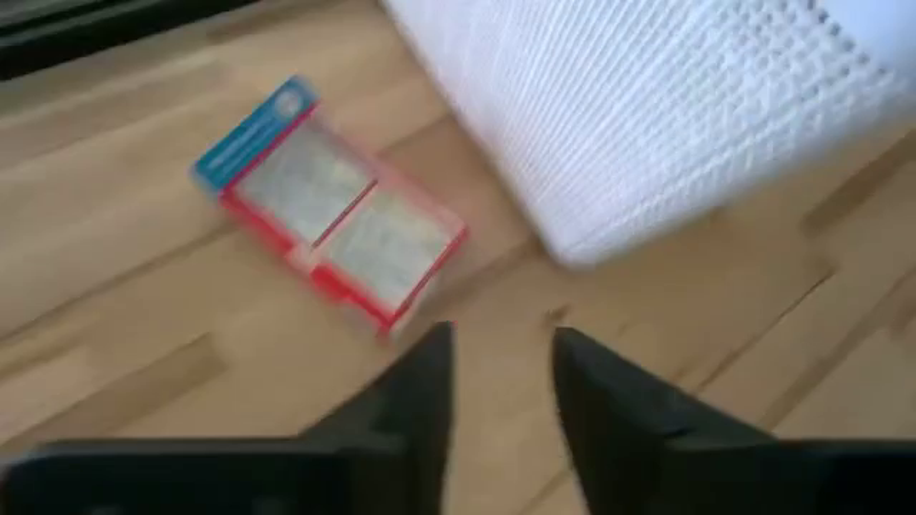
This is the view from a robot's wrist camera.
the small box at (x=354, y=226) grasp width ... 3.0 inches
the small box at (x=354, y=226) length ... 5.2 inches
